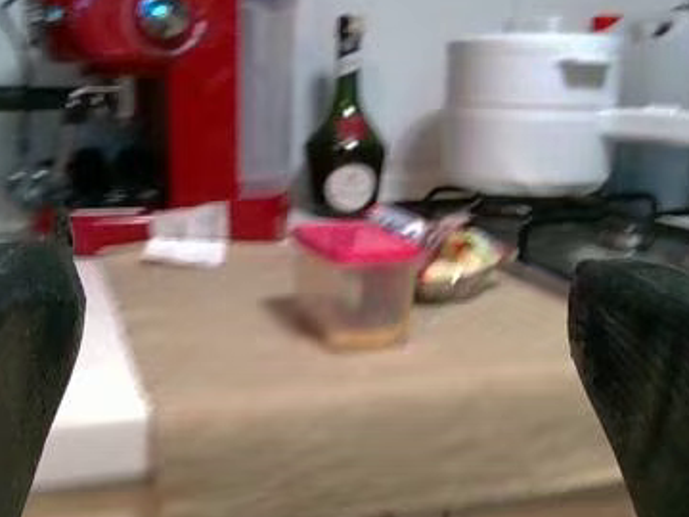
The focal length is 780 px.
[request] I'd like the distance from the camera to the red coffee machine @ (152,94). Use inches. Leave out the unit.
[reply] 29.9
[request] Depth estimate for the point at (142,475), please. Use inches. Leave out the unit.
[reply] 16.3
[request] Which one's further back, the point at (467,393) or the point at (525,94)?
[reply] point at (525,94)
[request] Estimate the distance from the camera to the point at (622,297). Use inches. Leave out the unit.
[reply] 3.7
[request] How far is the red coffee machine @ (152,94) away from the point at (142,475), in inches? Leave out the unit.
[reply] 17.9
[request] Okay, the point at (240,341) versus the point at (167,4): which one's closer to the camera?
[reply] point at (240,341)
